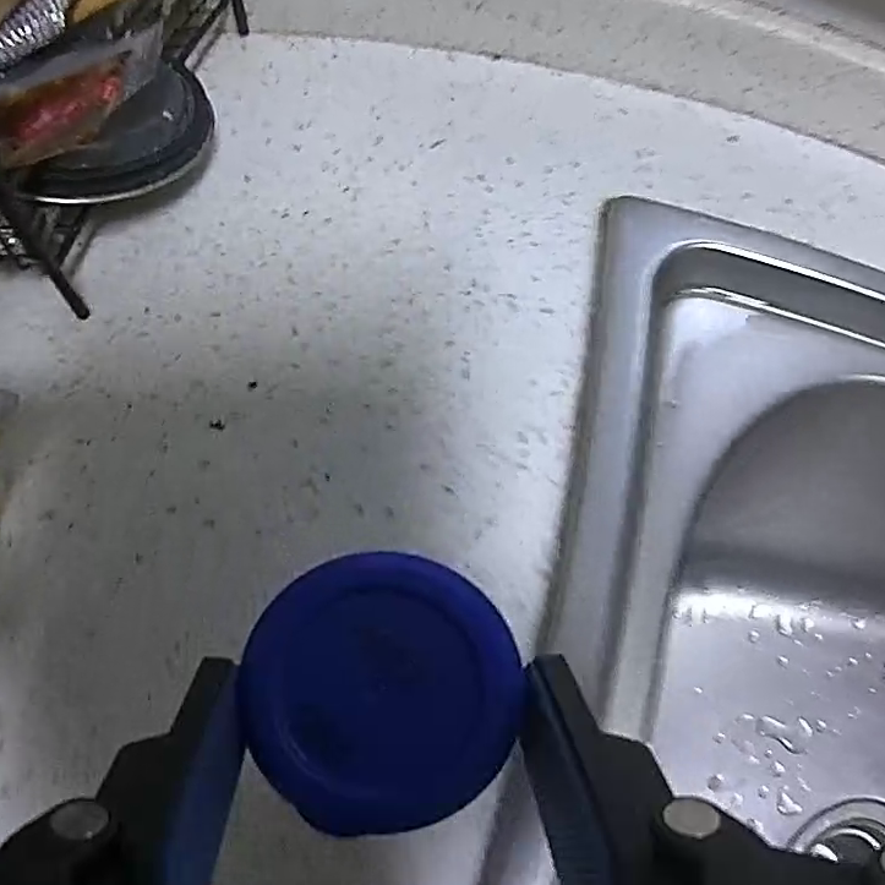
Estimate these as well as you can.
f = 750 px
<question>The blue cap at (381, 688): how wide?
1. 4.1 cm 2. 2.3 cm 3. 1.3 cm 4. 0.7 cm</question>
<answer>1.</answer>
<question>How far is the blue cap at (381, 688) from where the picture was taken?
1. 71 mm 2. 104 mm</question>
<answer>2.</answer>
